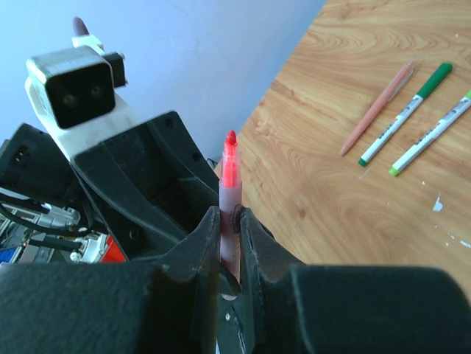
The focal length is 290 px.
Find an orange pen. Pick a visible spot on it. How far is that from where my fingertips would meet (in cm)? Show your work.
Where the fingertips would meet: pixel (221, 213), depth ≈ 14.9 cm
Orange pen: pixel (401, 77), depth ≈ 35.2 cm
Forward = object depth - fingertip depth = 35.2 - 14.9 = 20.3 cm
Right of the fingertips ≈ 21.5 cm
Down from the fingertips ≈ -14.0 cm
Total distance = √(forward² + right² + down²) = √(20.3² + 21.5² + (-14.0)²) = 32.7 cm
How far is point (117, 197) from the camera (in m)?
0.164
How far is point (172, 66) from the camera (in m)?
0.653
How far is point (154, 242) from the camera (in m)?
0.184
